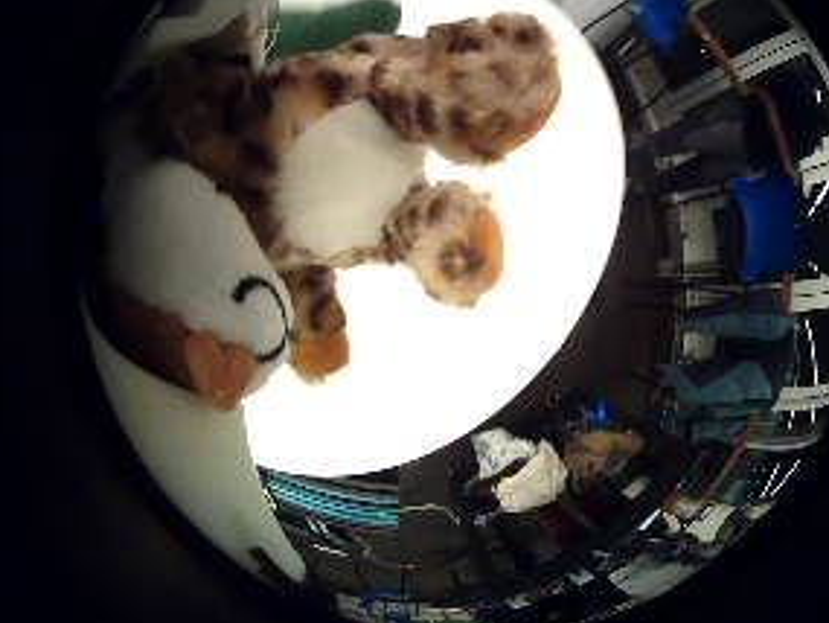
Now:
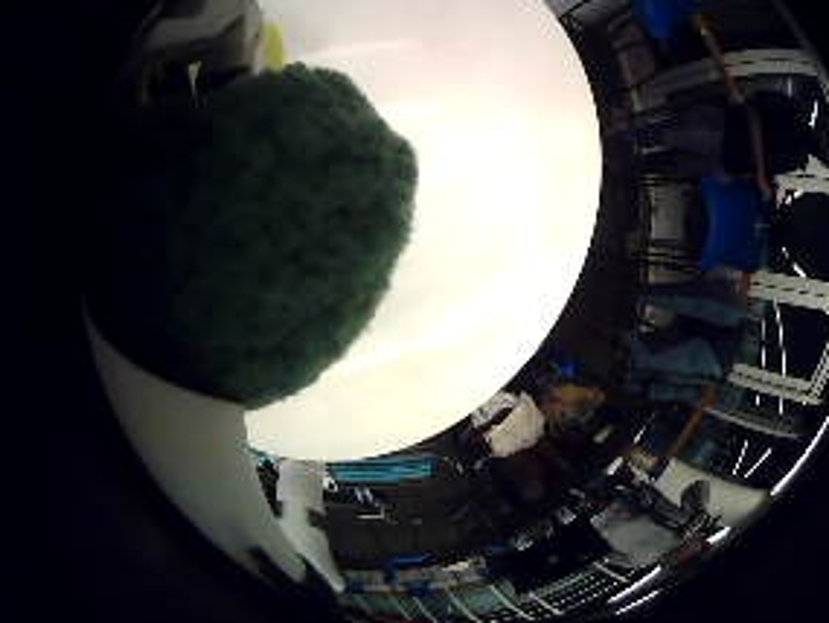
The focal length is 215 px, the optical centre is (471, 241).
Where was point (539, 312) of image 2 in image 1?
[558, 289]
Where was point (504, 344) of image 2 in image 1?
[501, 335]
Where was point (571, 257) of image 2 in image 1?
[597, 216]
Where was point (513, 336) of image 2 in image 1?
[516, 321]
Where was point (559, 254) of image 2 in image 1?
[580, 207]
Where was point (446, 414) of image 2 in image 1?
[399, 443]
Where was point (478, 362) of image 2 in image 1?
[454, 358]
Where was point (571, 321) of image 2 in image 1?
[602, 360]
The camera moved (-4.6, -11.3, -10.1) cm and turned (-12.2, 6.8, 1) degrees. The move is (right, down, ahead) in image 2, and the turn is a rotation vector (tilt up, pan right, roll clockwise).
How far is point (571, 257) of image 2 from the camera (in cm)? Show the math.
Match in image 1: (597, 216)
Lens distortion: too large to triangulate
Depth ≈ 34.7 cm
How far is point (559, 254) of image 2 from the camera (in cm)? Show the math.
Match in image 1: (580, 207)
Lens distortion: too large to triangulate
Depth ≈ 33.6 cm
